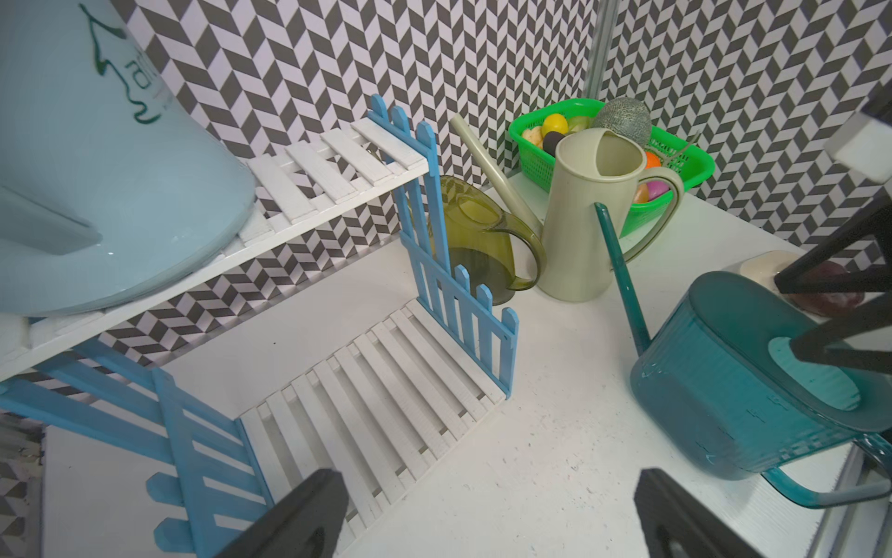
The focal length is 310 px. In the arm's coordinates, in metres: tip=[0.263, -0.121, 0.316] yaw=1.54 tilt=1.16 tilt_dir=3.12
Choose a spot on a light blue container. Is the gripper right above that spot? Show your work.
Light blue container: pixel (96, 193)
Spot straight below the gripper: (476, 540)
Offset right in the picture ~ -0.166 m
Offset up in the picture ~ 0.102 m
Picture right, in the arm's axes = (cos(yaw), sin(yaw)) = (cos(1.54), sin(1.54)) = (0.031, 1.000)
Picture up, in the arm's axes = (-sin(yaw), cos(yaw)) = (-1.000, 0.031)
Move = offset right * picture right + offset up * picture up = -0.166 * (0.031, 1.000) + 0.102 * (-1.000, 0.031) = (-0.107, -0.163) m
Target = tip + move = (0.263, -0.121) + (-0.107, -0.163) = (0.156, -0.284) m
Length of the move = sqrt((-0.107)**2 + (-0.163)**2) = 0.195 m
Lined up (within 0.02 m)? 0.195 >= 0.02, so no
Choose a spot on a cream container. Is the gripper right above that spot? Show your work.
Cream container: pixel (584, 217)
Spot straight below the gripper: (476, 540)
Offset right in the picture ~ 0.158 m
Offset up in the picture ~ 0.320 m
Picture right, in the arm's axes = (cos(yaw), sin(yaw)) = (cos(1.54), sin(1.54)) = (0.031, 1.000)
Picture up, in the arm's axes = (-sin(yaw), cos(yaw)) = (-1.000, 0.031)
Move = offset right * picture right + offset up * picture up = 0.158 * (0.031, 1.000) + 0.320 * (-1.000, 0.031) = (-0.315, 0.168) m
Target = tip + move = (0.263, -0.121) + (-0.315, 0.168) = (-0.052, 0.047) m
Length of the move = sqrt((-0.315)**2 + 0.168**2) = 0.357 m
Lined up (within 0.02 m)? 0.357 >= 0.02, so no
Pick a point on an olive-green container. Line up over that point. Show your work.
Olive-green container: pixel (478, 241)
Spot straight below the gripper: (476, 540)
Offset right in the picture ~ 0.015 m
Offset up in the picture ~ 0.347 m
Picture right, in the arm's axes = (cos(yaw), sin(yaw)) = (cos(1.54), sin(1.54)) = (0.031, 1.000)
Picture up, in the arm's axes = (-sin(yaw), cos(yaw)) = (-1.000, 0.031)
Move = offset right * picture right + offset up * picture up = 0.015 * (0.031, 1.000) + 0.347 * (-1.000, 0.031) = (-0.347, 0.026) m
Target = tip + move = (0.263, -0.121) + (-0.347, 0.026) = (-0.084, -0.095) m
Length of the move = sqrt((-0.347)**2 + 0.026**2) = 0.348 m
Already lined up (within 0.02 m)? 0.348 >= 0.02, so no
